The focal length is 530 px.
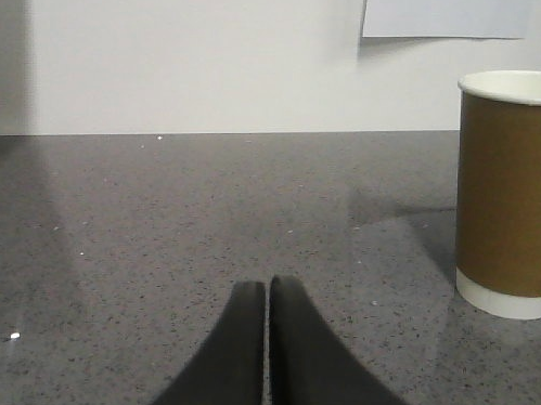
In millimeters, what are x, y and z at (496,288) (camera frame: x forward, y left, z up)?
(306, -126, -48)

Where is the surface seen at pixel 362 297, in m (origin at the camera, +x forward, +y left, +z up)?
(0.323, -0.055, -0.056)

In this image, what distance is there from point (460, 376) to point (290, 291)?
0.613 ft

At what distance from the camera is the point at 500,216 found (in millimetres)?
293

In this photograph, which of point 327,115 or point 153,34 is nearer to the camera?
point 153,34

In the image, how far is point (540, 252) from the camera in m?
0.29

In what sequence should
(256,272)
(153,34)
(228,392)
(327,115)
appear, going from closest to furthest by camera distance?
(228,392) → (256,272) → (153,34) → (327,115)

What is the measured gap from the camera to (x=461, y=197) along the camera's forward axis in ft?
1.04

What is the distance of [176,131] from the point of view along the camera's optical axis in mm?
651

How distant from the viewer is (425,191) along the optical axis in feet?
1.58

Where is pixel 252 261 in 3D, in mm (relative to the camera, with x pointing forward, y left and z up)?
(359, 12, -39)

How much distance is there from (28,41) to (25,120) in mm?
95

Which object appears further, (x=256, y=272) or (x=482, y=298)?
(x=256, y=272)

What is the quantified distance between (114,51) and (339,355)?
598 mm

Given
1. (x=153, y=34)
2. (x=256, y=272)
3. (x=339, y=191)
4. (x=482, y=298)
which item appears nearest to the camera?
(x=482, y=298)

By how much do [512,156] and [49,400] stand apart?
0.817 ft

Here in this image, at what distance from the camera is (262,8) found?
60.5 centimetres

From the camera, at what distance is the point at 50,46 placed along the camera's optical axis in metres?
0.61

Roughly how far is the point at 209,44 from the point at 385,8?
0.665 feet

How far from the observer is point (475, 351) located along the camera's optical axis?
0.917ft

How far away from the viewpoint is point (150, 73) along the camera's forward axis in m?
0.63

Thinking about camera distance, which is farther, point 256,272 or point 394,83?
point 394,83

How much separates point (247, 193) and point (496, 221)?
0.23 metres
